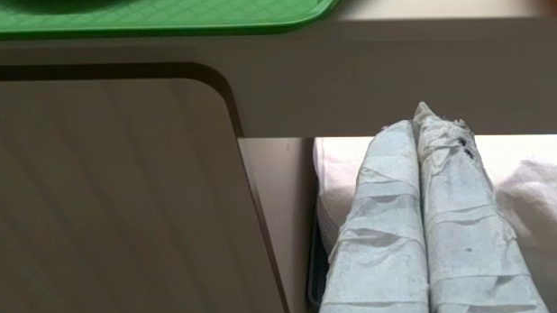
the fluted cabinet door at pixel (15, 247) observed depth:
53.5 cm.
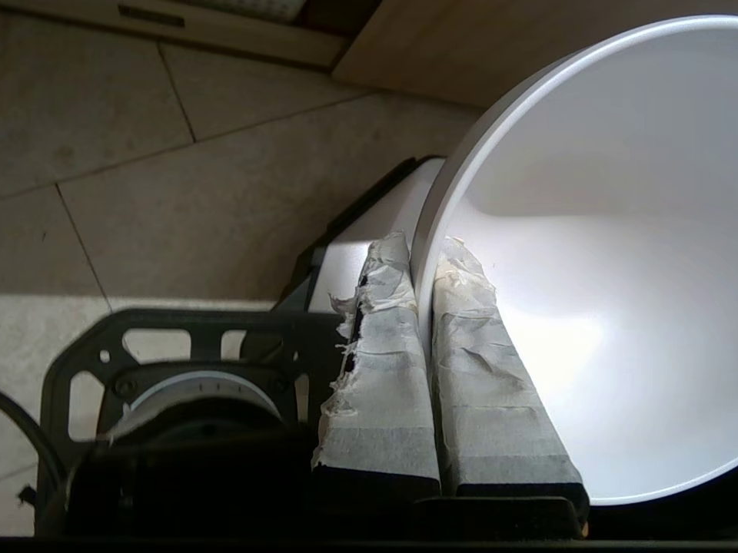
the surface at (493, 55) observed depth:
61.1 cm.
